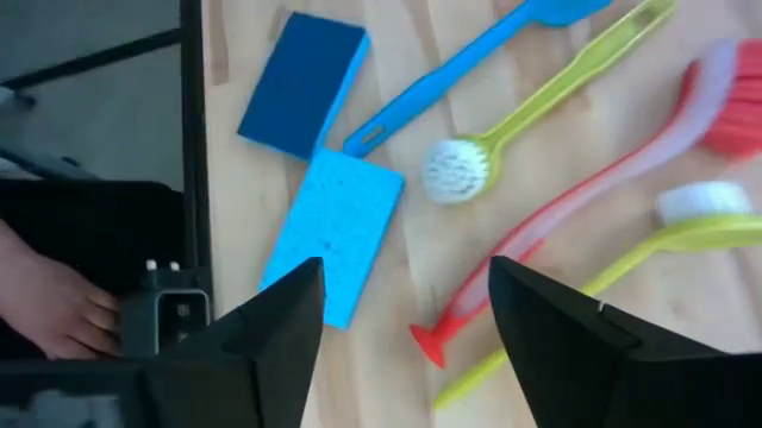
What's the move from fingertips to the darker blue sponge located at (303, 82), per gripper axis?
Left by 6.7 centimetres; up by 4.7 centimetres; forward by 20.1 centimetres.
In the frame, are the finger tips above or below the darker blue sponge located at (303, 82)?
Below.
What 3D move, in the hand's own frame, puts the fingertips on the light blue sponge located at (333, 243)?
Left by 4.0 centimetres; down by 4.9 centimetres; forward by 13.1 centimetres.
